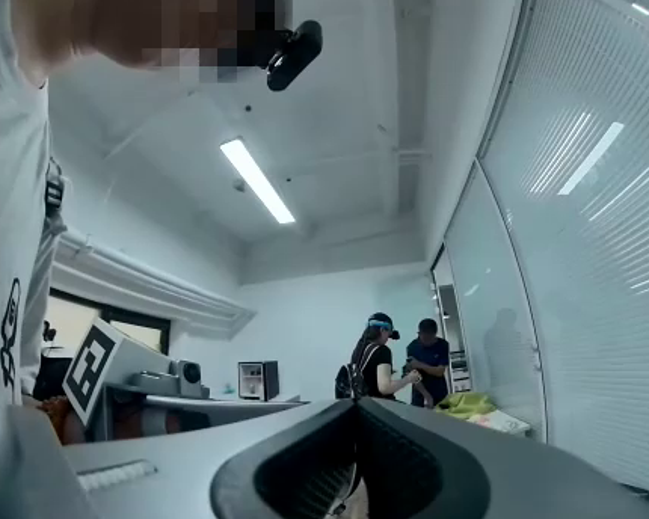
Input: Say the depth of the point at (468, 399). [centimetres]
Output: 118.2 centimetres
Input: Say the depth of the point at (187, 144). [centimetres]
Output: 235.7 centimetres
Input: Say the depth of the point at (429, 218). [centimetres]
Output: 269.8 centimetres
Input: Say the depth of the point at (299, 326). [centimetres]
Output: 338.7 centimetres
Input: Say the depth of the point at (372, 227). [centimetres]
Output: 370.2 centimetres
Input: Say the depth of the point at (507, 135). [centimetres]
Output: 90.0 centimetres
